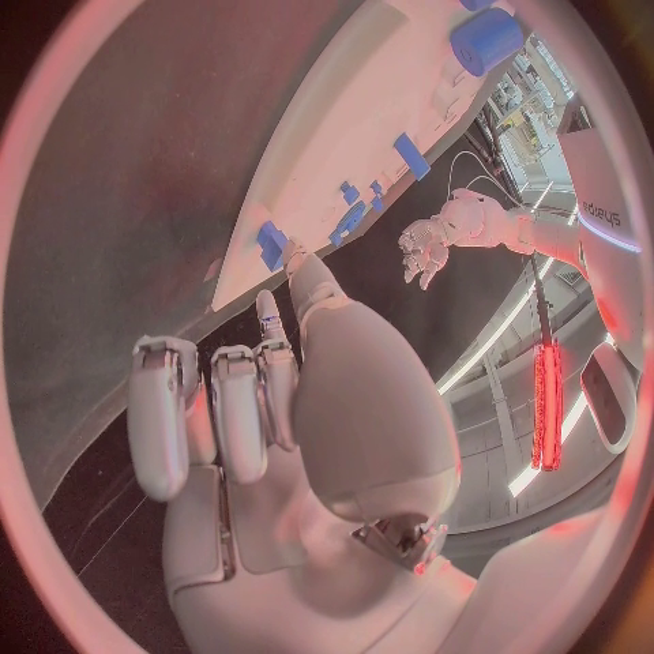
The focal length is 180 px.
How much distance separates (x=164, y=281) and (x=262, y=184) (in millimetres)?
72

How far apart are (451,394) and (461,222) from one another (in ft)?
9.039

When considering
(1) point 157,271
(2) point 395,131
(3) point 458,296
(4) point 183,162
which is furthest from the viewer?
(3) point 458,296

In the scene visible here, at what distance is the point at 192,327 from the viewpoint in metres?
0.164

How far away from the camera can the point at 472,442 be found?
1931 millimetres

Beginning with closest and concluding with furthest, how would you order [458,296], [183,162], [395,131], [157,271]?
1. [183,162]
2. [157,271]
3. [395,131]
4. [458,296]

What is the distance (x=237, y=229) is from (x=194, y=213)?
35 millimetres

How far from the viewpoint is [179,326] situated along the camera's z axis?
13.7 centimetres

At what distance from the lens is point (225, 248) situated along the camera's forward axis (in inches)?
4.49

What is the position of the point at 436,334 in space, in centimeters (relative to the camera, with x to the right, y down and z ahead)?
(82.5, 4.3, 114.9)

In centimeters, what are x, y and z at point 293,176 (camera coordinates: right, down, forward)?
(-1.4, -6.2, 8.2)

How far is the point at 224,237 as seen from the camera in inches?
4.08

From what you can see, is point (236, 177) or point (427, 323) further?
point (427, 323)

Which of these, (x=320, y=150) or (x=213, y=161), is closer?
(x=213, y=161)

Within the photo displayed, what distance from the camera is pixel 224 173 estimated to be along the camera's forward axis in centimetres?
6.7

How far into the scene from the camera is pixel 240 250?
125 mm

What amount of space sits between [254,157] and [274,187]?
0.056 ft

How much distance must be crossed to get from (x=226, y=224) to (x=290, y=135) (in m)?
0.056

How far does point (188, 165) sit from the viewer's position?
0.161 ft

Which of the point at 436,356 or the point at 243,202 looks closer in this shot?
the point at 243,202

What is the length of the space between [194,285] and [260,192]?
75mm

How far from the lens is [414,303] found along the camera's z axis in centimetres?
111.3

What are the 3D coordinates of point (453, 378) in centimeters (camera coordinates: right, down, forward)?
(168.6, 52.1, 194.1)
